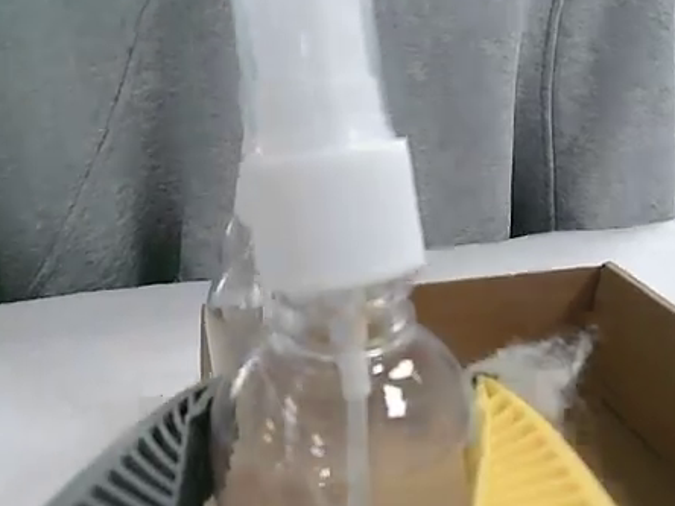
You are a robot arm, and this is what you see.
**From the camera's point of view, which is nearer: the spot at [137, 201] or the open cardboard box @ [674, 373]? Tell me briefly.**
Should be the open cardboard box @ [674, 373].

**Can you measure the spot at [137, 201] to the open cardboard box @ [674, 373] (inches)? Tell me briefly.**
Around 10.6 inches.

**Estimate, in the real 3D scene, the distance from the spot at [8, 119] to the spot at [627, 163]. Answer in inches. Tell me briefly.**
I'd say 13.8 inches.

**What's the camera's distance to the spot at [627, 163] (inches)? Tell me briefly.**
About 16.8 inches from the camera.

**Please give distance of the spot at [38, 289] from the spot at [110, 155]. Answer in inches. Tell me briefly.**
It's about 3.7 inches.

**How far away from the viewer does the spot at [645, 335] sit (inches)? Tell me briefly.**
10.2 inches or so.

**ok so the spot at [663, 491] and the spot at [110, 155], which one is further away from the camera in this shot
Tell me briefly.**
The more distant is the spot at [110, 155].

